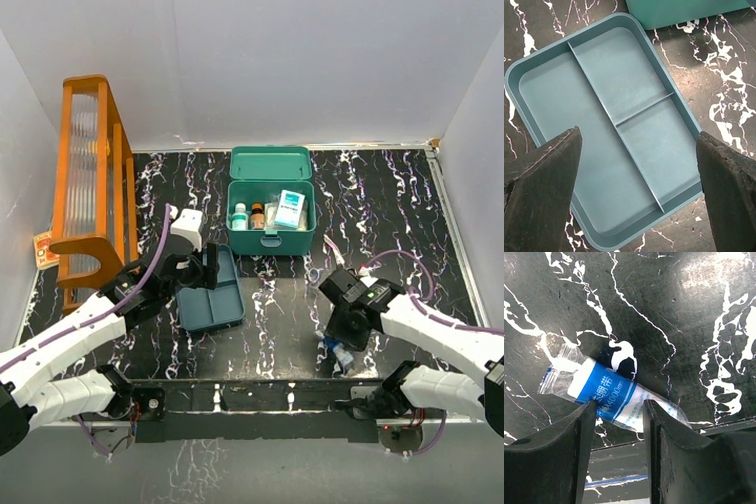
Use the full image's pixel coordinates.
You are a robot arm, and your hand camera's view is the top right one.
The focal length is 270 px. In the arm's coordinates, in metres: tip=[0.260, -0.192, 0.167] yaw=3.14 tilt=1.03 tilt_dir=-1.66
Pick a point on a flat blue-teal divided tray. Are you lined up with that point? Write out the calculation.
Flat blue-teal divided tray: at (601, 136)
Spot straight below the gripper: (621, 141)
Offset right in the picture ≈ -0.023 m
Offset up in the picture ≈ 0.006 m
Picture right, in the arm's axes = (cos(yaw), sin(yaw)) = (cos(3.14), sin(3.14)) = (-1.000, 0.002)
Picture up, in the arm's axes = (-sin(yaw), cos(yaw)) = (-0.002, -1.000)
Move = offset right · picture right + offset up · picture up = -0.023 · (-1.000, 0.002) + 0.006 · (-0.002, -1.000) = (0.023, -0.006) m
New position = tip + move = (0.260, -0.192) + (0.023, -0.006) = (0.283, -0.198) m
Distance to move = √(0.023² + (-0.006)²) = 0.024 m
Lined up (within 0.02 m)? 0.024 ≥ 0.02, so no
